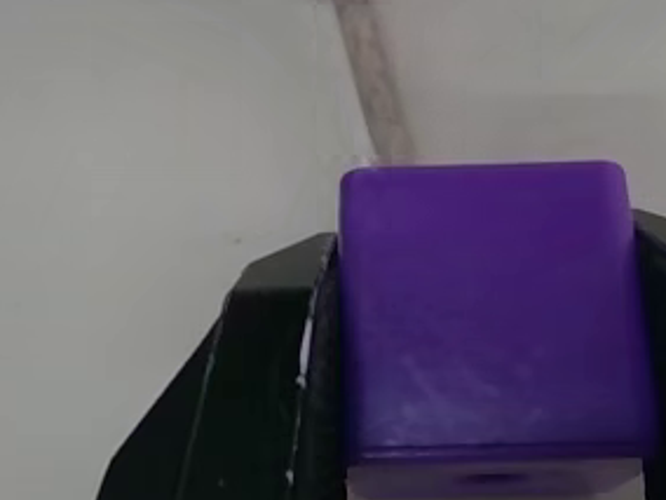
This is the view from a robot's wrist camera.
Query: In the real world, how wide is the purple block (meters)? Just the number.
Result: 0.027
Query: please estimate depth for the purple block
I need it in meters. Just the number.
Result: 0.083
